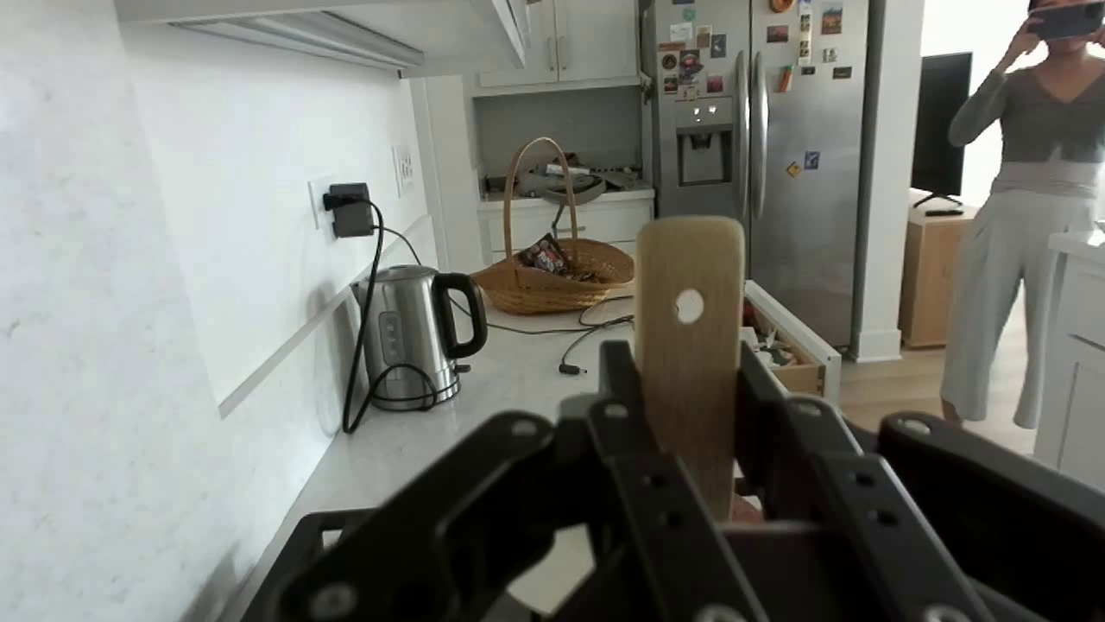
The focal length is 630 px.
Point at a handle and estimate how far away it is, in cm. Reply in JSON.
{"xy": [454, 282], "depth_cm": 90.9}
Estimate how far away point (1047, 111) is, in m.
1.776
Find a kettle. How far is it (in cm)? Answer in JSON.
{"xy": [412, 346], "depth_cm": 88.9}
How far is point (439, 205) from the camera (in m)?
2.752
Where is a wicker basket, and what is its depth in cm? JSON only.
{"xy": [527, 290], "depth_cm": 123.7}
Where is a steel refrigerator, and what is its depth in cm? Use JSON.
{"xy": [754, 145], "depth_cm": 270.8}
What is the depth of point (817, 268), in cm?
292.9
